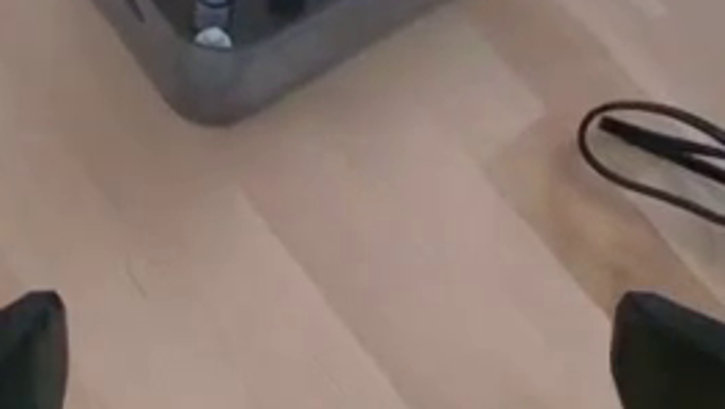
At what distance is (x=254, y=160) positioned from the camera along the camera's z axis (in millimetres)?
385

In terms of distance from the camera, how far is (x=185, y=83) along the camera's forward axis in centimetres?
34.7

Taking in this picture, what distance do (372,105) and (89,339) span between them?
6.36 inches

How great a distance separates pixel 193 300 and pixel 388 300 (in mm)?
81

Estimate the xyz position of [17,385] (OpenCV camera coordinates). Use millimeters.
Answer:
(-33, 17, 82)

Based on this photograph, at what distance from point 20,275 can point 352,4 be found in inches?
6.71

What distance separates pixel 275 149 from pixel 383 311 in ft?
0.276

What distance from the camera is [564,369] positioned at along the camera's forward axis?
382mm

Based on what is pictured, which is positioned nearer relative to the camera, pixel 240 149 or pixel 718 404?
pixel 718 404

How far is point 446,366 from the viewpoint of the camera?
0.371 m

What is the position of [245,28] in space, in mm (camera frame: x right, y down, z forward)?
(-55, -81, 404)

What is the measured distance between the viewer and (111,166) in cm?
37.0

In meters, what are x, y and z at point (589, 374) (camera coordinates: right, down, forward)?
(0.093, 0.071, 0.384)

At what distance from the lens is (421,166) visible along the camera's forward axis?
15.78 inches

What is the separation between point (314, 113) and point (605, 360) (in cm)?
16.4

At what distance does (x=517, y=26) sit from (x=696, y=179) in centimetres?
11.0

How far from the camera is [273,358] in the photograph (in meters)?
0.357

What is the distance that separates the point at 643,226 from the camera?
41.4 cm

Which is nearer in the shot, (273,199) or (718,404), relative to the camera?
(718,404)

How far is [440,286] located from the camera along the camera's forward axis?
1.257ft
